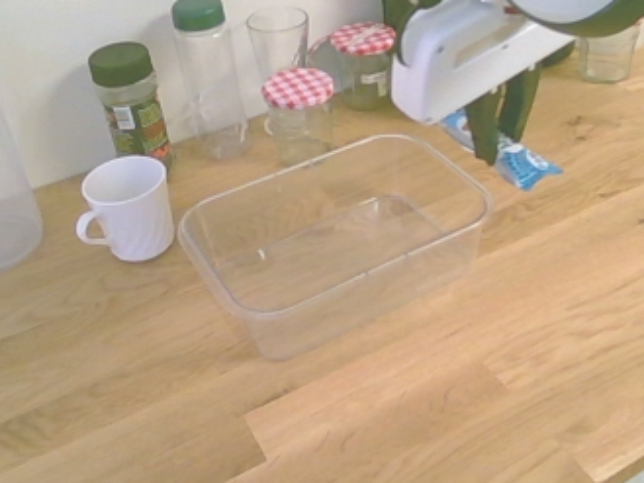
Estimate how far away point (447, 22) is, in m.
0.500
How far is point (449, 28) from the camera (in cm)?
49.7
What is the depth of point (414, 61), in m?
0.516
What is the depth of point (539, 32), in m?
0.560
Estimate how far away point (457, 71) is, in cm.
52.6
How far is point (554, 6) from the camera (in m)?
0.368
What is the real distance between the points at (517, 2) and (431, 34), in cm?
12.1
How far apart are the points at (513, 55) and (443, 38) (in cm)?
8.4
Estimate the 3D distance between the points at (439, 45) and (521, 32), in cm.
8.2
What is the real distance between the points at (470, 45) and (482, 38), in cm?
1.1
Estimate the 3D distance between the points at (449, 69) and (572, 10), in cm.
15.9
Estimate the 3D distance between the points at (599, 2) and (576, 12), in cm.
1.3
